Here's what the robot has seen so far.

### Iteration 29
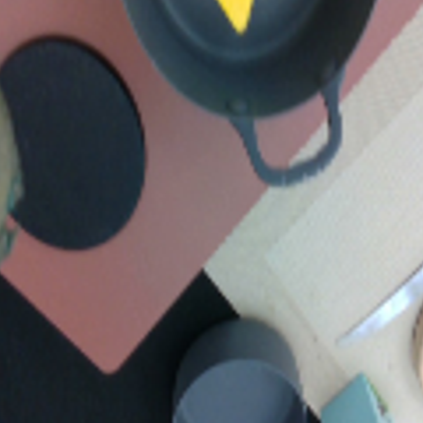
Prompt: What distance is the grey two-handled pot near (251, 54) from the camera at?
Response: 26.8 centimetres

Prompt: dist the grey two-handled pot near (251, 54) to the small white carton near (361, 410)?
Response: 24.9 centimetres

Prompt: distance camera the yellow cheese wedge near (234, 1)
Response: 25.9 centimetres


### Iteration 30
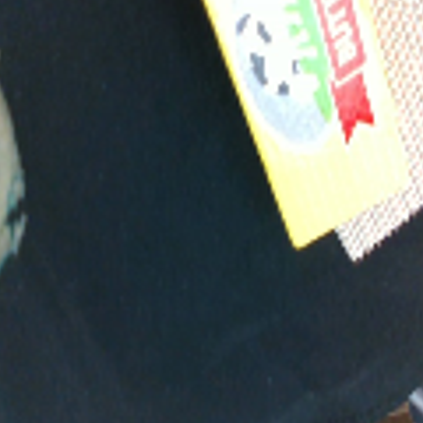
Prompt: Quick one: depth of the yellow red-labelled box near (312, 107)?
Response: 9.7 centimetres

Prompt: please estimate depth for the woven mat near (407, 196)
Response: 11.7 centimetres


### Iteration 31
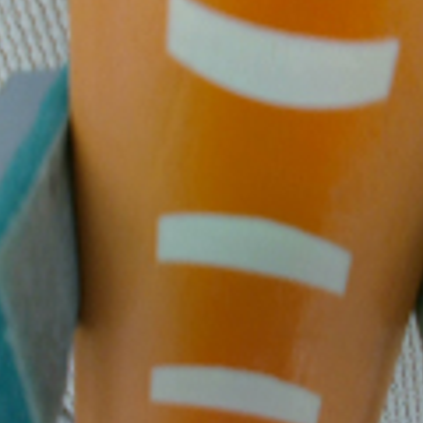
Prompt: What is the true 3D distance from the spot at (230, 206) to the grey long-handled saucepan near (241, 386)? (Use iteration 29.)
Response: 15.0 centimetres

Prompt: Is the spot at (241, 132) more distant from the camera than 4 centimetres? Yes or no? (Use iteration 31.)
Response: Yes

